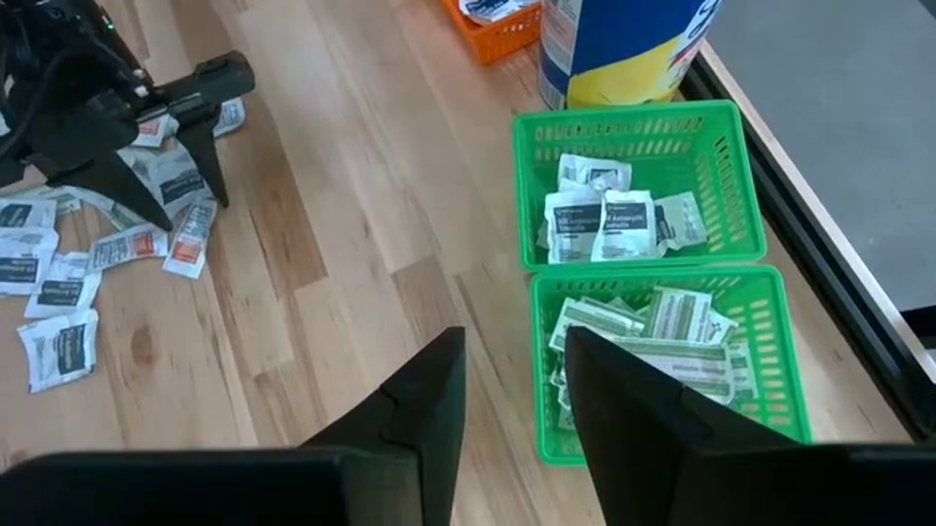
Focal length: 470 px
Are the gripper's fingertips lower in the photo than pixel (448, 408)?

no

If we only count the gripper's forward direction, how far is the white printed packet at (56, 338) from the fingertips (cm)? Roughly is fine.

22

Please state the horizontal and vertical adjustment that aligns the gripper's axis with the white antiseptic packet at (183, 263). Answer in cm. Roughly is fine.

25 to the left / 8 down

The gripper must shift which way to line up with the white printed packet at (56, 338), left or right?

left

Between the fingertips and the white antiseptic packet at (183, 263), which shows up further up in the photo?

the white antiseptic packet at (183, 263)

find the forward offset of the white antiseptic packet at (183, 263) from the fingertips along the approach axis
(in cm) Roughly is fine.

25

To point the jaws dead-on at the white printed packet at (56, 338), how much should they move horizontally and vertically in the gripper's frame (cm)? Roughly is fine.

34 to the left / 13 down

